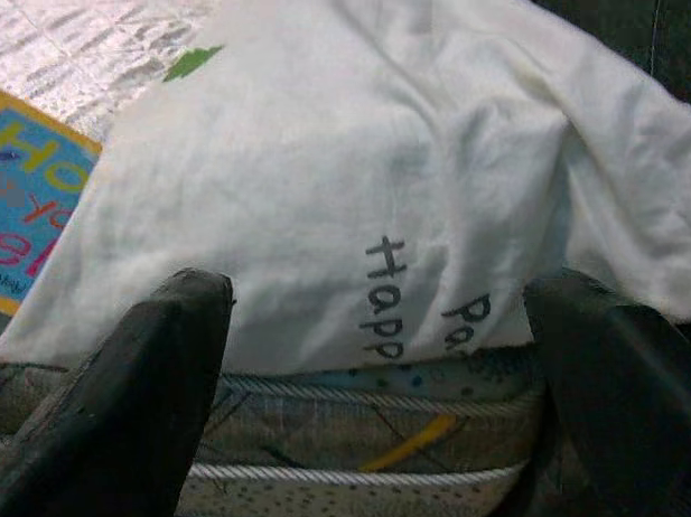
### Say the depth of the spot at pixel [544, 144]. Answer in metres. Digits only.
0.18

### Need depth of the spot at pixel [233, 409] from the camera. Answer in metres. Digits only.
0.28

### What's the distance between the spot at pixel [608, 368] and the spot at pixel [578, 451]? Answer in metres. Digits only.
0.02

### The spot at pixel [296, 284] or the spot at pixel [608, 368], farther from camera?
spot at pixel [296, 284]

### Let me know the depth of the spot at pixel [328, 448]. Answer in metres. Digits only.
0.29

